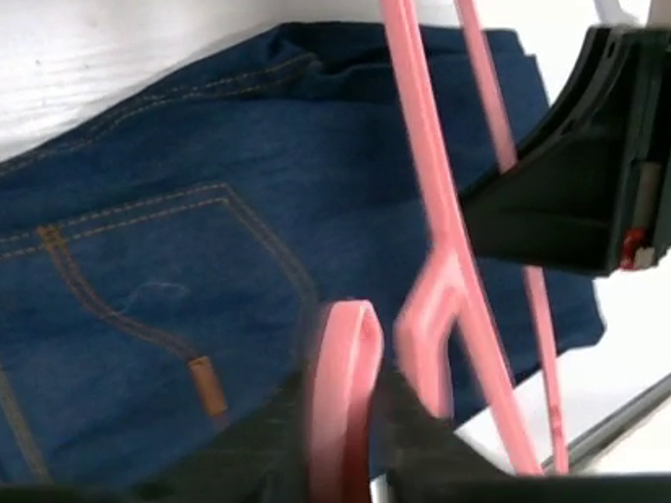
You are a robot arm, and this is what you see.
**Question:** Would you say pixel (443, 131) sits under 20 cm away from the camera?
**Answer:** nope

**Question:** Which has the larger distance to the camera, pixel (78, 121) or pixel (448, 295)?
**Answer:** pixel (78, 121)

**Question:** Could you estimate how far pixel (227, 144) is from the camera? Roughly is fine.
**Answer:** 31 cm

**Question:** Estimate the true distance between pixel (660, 44) and pixel (78, 121). Roughly is fine.
**Answer:** 26 cm

**Question:** Is pixel (469, 435) at less than 100 cm from the camera?
**Answer:** yep

